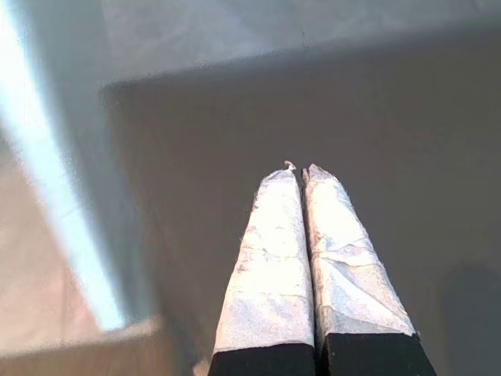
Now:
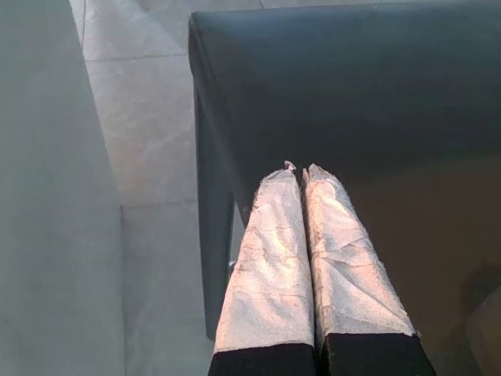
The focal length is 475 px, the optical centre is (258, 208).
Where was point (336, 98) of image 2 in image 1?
out of view
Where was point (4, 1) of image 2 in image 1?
out of view
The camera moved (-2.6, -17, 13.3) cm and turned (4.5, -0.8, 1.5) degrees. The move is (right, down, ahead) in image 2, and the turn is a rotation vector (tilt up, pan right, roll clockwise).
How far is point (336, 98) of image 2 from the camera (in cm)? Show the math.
Same point in image 1: out of view, so can't triangulate
Depth by eye ≈ 35.2 cm
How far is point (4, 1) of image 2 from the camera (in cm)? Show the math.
Same point in image 1: out of view, so can't triangulate
Depth by eye ≈ 36.2 cm
